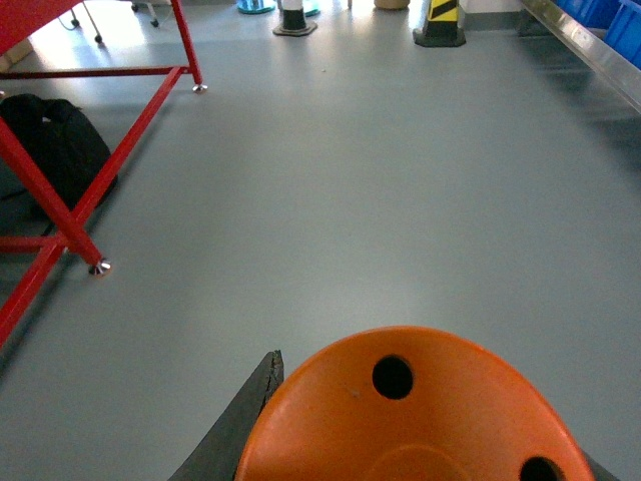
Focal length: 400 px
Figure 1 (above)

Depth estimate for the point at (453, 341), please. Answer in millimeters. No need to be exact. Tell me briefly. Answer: The depth of the point at (453, 341) is 71 millimeters.
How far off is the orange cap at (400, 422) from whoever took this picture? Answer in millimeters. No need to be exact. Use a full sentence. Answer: The orange cap at (400, 422) appears at a camera distance of 70 millimeters.
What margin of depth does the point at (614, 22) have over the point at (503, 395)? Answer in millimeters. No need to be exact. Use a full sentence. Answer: The additional distance from the camera to the point at (614, 22), beyond the point at (503, 395), is 1722 millimeters.
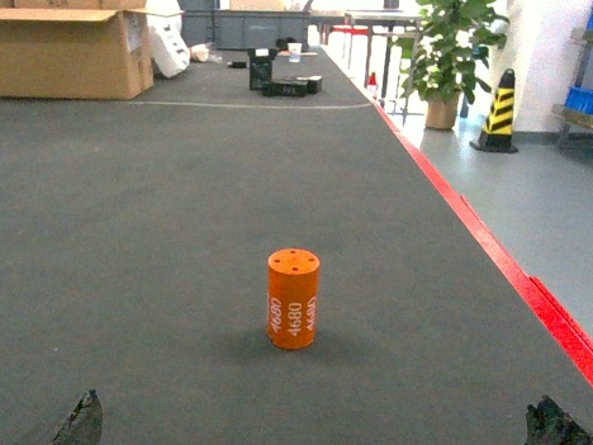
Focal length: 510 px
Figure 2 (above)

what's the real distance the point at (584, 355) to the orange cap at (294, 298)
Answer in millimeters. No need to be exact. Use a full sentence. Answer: Taking depth into account, the point at (584, 355) and the orange cap at (294, 298) are 271 millimeters apart.
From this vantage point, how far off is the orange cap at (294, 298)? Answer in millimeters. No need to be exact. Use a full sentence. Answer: Looking through the camera, the orange cap at (294, 298) is about 429 millimeters away.
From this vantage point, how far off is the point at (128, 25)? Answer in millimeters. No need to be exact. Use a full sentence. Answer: The distance from the camera to the point at (128, 25) is 1516 millimeters.
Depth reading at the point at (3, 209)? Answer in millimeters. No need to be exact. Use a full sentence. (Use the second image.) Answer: From where the picture was taken, the point at (3, 209) is about 728 millimeters away.
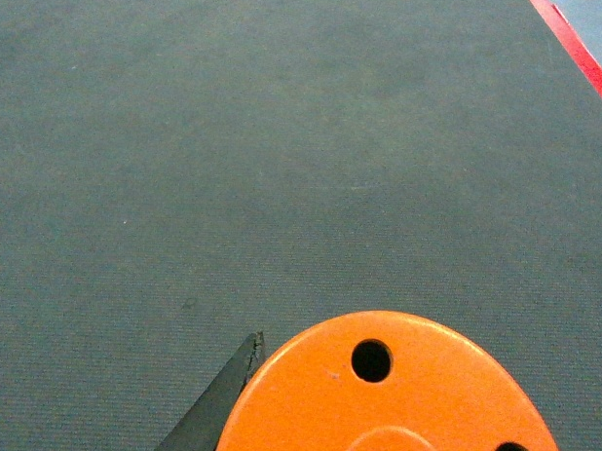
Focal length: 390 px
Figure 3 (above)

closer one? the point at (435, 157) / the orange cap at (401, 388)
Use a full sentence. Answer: Looking at the point at (435, 157) and the orange cap at (401, 388), what sits nearer the lens is the orange cap at (401, 388).
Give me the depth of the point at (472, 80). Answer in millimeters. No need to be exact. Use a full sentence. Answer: In this image, the depth of the point at (472, 80) is roughly 452 millimeters.
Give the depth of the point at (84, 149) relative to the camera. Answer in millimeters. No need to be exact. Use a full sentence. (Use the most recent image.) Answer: The point at (84, 149) has a depth from the camera of 396 millimeters.
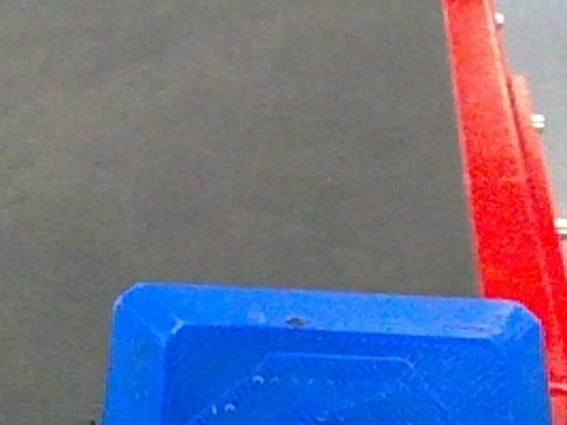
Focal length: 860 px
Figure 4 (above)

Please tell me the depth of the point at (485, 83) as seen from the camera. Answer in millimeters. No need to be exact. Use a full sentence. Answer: The image puts the point at (485, 83) at a depth of 507 millimeters.
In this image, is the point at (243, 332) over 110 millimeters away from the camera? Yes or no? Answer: No
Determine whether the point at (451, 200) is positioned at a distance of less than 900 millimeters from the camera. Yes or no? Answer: Yes
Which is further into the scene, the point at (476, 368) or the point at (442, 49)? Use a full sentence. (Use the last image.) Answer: Looking at the point at (476, 368) and the point at (442, 49), the one further back is the point at (442, 49).
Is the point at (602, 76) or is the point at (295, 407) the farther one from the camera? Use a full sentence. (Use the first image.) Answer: Comparing the point at (602, 76) with the point at (295, 407), the object at greater depth is the point at (602, 76).
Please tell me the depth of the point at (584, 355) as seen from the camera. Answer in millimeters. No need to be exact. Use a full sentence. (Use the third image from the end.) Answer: From the lens, the point at (584, 355) is about 467 millimeters away.
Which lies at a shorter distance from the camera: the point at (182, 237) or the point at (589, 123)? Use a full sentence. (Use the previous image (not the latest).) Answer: Comparing how far the point at (182, 237) and the point at (589, 123) are from the camera, the nearer is the point at (182, 237).
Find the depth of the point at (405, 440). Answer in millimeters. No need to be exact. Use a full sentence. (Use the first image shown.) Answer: The range from the camera to the point at (405, 440) is 70 millimeters.
